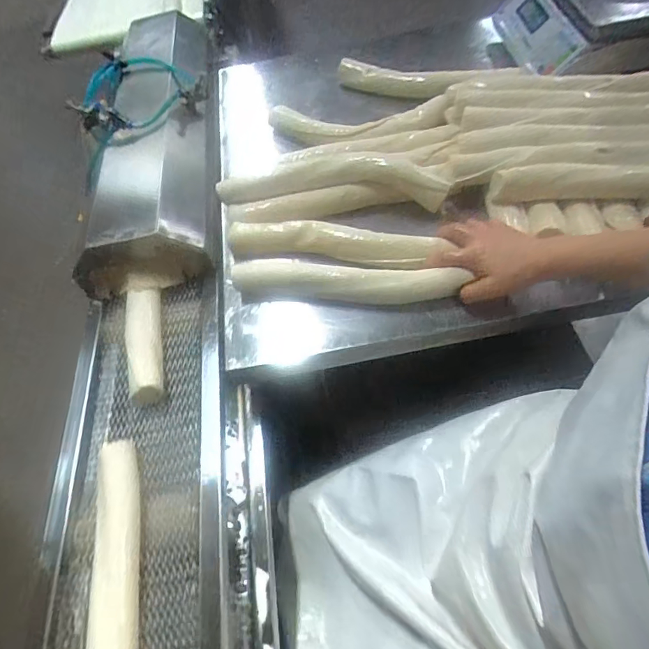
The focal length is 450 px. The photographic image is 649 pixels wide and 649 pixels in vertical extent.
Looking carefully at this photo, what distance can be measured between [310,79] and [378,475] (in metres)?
0.723

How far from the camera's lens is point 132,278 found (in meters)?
0.670

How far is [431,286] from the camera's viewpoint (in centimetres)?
60.2

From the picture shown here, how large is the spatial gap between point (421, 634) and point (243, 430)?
14.12 inches

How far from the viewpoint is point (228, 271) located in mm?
725

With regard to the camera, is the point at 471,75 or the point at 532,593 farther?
the point at 471,75

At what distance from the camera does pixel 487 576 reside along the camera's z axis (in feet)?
1.467

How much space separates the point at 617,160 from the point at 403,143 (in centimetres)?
30.9

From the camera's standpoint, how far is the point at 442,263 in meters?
0.607

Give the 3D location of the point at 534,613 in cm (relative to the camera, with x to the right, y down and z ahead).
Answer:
(17.6, 24.1, 37.8)

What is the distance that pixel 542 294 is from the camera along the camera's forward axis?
58.7 cm

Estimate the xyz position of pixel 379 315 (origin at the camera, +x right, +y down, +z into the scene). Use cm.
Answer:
(7.6, -1.2, 62.4)

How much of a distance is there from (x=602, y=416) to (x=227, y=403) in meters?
0.565

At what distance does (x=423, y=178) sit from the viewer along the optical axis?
0.674 metres

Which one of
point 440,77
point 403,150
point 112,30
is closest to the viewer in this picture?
point 403,150

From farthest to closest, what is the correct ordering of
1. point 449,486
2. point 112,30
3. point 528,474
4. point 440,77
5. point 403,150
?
1. point 112,30
2. point 440,77
3. point 403,150
4. point 449,486
5. point 528,474

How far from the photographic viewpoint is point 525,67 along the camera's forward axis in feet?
2.644

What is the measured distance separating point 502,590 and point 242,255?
54.5 cm

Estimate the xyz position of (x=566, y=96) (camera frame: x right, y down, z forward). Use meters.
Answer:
(0.371, -0.350, 0.695)

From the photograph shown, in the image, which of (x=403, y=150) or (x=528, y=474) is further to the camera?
(x=403, y=150)

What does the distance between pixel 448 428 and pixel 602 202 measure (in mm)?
375

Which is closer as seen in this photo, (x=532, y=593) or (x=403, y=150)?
(x=532, y=593)

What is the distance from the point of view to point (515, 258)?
0.559m
